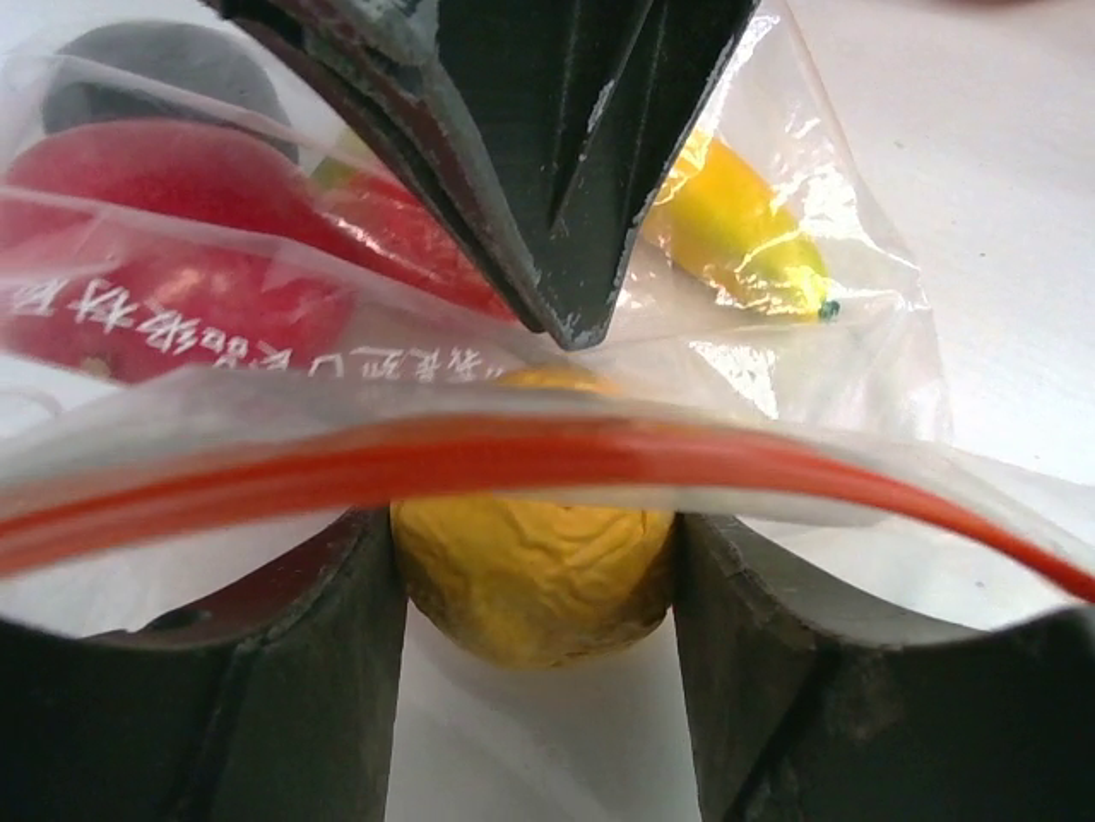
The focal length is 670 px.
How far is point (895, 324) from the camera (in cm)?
17.7
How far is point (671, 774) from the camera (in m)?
0.135
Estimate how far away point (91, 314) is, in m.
0.128
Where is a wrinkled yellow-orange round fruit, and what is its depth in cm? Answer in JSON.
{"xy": [534, 583], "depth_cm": 10.6}
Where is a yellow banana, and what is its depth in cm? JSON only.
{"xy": [716, 218], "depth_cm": 16.9}
